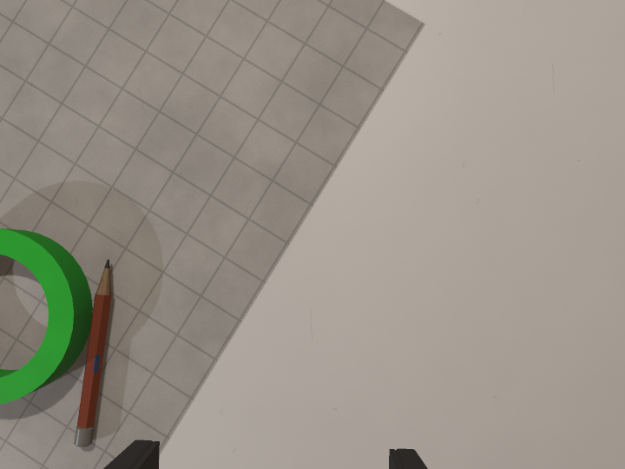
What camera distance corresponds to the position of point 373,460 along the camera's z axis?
313 millimetres

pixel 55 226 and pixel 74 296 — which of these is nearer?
pixel 74 296

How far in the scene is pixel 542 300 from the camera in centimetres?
31.3

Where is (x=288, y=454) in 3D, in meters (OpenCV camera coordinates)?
(-0.015, 0.140, 0.314)

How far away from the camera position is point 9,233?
30.0 centimetres

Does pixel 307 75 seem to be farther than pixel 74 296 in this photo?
Yes

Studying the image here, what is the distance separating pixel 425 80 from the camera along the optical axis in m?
0.32

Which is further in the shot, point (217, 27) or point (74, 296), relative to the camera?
point (217, 27)

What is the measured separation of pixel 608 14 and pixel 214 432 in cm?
36.9

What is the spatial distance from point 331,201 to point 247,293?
0.08 m

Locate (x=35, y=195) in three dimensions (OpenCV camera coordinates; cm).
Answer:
(-18.2, -2.5, 32.5)

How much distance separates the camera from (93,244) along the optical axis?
0.32 meters

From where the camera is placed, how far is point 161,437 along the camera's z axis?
0.32 m

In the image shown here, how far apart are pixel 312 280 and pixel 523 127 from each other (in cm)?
16.8

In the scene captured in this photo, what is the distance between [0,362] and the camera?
0.32 meters

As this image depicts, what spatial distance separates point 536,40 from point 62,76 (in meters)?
0.31

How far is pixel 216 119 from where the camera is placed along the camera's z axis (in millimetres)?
323

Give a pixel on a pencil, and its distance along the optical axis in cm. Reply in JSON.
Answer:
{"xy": [94, 361], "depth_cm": 31.0}
